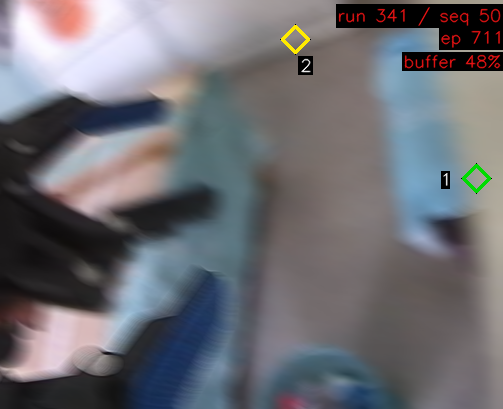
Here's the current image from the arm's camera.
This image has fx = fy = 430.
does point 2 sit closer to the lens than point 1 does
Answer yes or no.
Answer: no
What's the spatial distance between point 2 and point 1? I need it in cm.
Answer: roughly 172 cm
